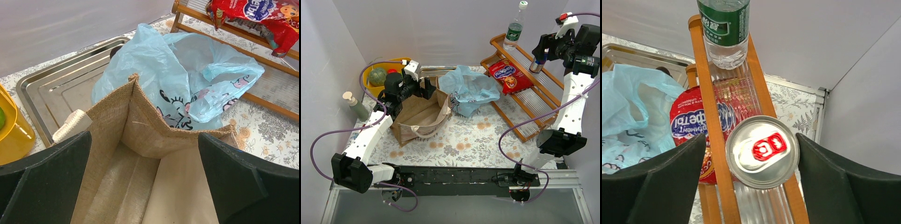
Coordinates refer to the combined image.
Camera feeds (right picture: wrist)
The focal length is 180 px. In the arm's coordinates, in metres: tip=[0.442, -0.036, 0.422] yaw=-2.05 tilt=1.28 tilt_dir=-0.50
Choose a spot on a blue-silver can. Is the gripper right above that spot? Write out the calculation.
Blue-silver can: pixel (761, 151)
Going straight down, the gripper lands at: (749, 137)
Offset right in the picture ≈ 0.008 m
Offset up in the picture ≈ -0.015 m
Picture right, in the arm's axes = (cos(yaw), sin(yaw)) = (cos(-2.05), sin(-2.05)) = (-0.461, -0.887)
Picture up, in the arm's axes = (-sin(yaw), cos(yaw)) = (0.887, -0.461)
Move = offset right · picture right + offset up · picture up = 0.008 · (-0.461, -0.887) + (-0.015) · (0.887, -0.461) = (-0.017, 0.000) m
Target = tip + move = (0.442, -0.036) + (-0.017, 0.000) = (0.425, -0.036) m
Distance to move = √((-0.017)² + 0.000²) = 0.017 m
Lined up (within 0.02 m)? 0.017 < 0.02, so yes
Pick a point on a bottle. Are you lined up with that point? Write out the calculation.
Bottle: pixel (725, 28)
Going straight down, the gripper lands at: (749, 137)
Offset right in the picture ≈ -0.030 m
Offset up in the picture ≈ 0.140 m
Picture right, in the arm's axes = (cos(yaw), sin(yaw)) = (cos(-2.05), sin(-2.05)) = (-0.461, -0.887)
Picture up, in the arm's axes = (-sin(yaw), cos(yaw)) = (0.887, -0.461)
Move = offset right · picture right + offset up · picture up = -0.030 · (-0.461, -0.887) + 0.140 · (0.887, -0.461) = (0.138, -0.038) m
Target = tip + move = (0.442, -0.036) + (0.138, -0.038) = (0.580, -0.074) m
Distance to move = √(0.138² + (-0.038)²) = 0.143 m
Lined up (within 0.02 m)? 0.143 ≥ 0.02, so no
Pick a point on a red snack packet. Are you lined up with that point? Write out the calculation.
Red snack packet: pixel (695, 126)
Going straight down, the gripper lands at: (749, 137)
Offset right in the picture ≈ -0.094 m
Offset up in the picture ≈ 0.072 m
Picture right, in the arm's axes = (cos(yaw), sin(yaw)) = (cos(-2.05), sin(-2.05)) = (-0.461, -0.887)
Picture up, in the arm's axes = (-sin(yaw), cos(yaw)) = (0.887, -0.461)
Move = offset right · picture right + offset up · picture up = -0.094 · (-0.461, -0.887) + 0.072 · (0.887, -0.461) = (0.107, 0.050) m
Target = tip + move = (0.442, -0.036) + (0.107, 0.050) = (0.549, 0.014) m
Distance to move = √(0.107² + 0.050²) = 0.118 m
Lined up (within 0.02 m)? 0.118 ≥ 0.02, so no
